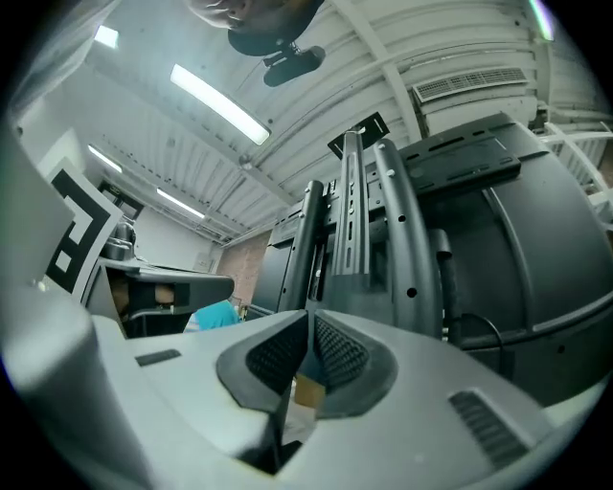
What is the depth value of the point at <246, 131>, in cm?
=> ~106.5 cm
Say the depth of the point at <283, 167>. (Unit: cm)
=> ~191.9 cm
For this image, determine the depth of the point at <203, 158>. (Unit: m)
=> ~1.811 m
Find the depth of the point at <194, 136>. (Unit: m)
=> ~1.245 m
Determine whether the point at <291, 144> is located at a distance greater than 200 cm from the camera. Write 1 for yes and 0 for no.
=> 0
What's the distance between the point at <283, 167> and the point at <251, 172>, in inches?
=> ~18.4 in
